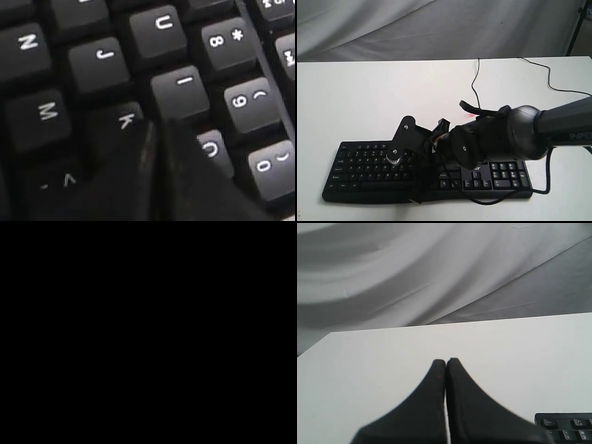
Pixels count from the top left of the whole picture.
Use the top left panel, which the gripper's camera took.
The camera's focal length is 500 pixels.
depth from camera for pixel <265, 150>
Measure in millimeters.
141 millimeters.
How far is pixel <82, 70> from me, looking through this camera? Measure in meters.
0.135 meters.
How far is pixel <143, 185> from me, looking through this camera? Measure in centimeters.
8.8 centimeters.
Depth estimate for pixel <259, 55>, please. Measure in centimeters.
14.8 centimeters.
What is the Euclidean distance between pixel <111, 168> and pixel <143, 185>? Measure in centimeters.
0.8 centimeters.
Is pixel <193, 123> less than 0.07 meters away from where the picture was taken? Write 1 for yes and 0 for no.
0
